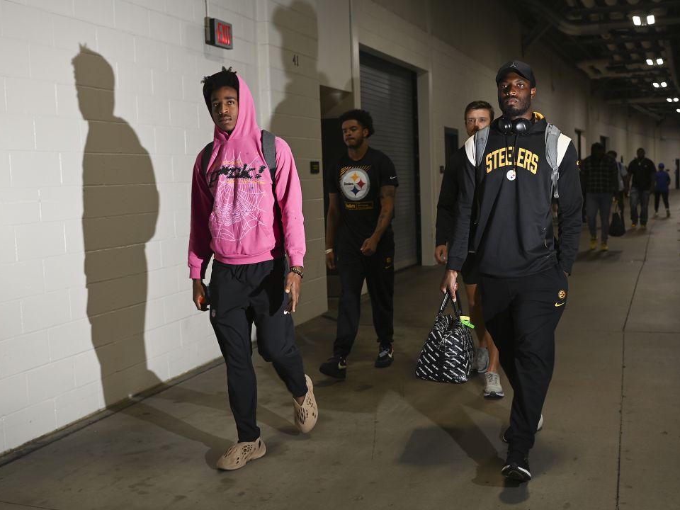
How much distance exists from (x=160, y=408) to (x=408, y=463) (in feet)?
6.14

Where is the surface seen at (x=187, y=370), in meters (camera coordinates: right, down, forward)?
(-1.17, 0.89, 5.64)

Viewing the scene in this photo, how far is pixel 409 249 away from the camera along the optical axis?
11.7m

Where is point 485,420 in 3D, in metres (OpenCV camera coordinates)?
(0.86, 0.98, 4.28)

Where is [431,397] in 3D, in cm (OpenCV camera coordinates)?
(61, 94, 478)

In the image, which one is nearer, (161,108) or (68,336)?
(68,336)

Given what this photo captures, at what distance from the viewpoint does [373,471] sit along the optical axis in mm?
3611

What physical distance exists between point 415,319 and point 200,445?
365cm

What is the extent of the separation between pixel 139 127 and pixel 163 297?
1.23 m

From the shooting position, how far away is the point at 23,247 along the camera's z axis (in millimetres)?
4110

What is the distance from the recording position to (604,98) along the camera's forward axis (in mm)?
32822

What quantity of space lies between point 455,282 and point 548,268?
449 mm

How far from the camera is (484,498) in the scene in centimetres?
324

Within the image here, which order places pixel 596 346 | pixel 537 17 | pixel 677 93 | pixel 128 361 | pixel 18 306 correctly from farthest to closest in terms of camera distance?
pixel 677 93, pixel 537 17, pixel 596 346, pixel 128 361, pixel 18 306

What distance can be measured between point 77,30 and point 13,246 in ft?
4.61

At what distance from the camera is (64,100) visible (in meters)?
4.40

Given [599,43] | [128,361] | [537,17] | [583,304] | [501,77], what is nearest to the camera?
[501,77]

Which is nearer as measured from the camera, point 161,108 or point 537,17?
point 161,108

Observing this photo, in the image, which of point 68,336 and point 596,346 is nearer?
point 68,336

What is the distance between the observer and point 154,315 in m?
5.27

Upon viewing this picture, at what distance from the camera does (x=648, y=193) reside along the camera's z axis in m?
17.7

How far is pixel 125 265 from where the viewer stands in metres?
4.99

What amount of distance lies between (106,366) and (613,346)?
13.0 ft
